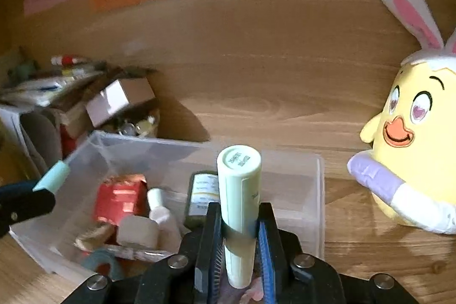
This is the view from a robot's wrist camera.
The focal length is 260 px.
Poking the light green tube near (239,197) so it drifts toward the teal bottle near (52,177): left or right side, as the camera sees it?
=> Right.
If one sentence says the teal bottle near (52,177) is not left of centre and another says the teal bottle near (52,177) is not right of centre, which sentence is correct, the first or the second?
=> The second.
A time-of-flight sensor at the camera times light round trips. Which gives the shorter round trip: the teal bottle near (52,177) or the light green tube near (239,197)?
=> The light green tube.
